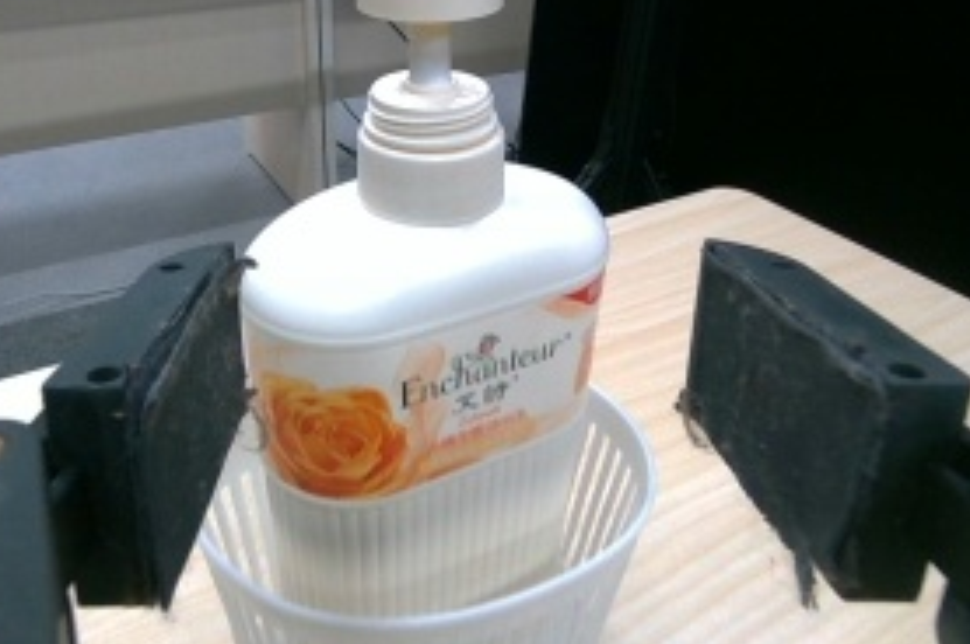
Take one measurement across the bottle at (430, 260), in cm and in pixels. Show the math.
True size ≈ 8.6 cm
Edge pixels: (253, 260), (604, 260)
Apparent size = 604 − 253 = 351 px
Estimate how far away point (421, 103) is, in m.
0.165
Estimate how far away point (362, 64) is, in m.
1.728
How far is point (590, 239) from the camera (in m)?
0.189
